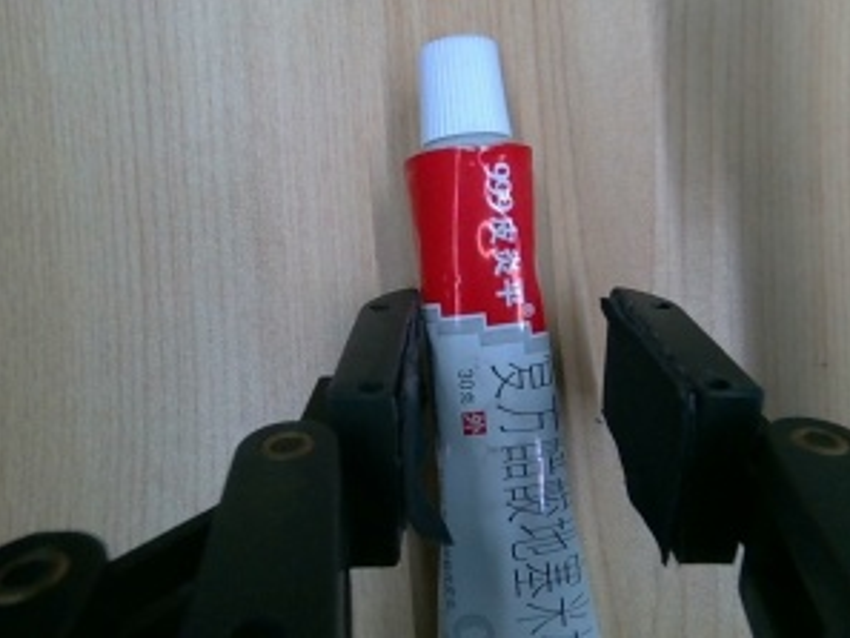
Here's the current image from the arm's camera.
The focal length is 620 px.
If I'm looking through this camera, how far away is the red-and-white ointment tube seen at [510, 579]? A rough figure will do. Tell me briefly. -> 3 inches, roughly.
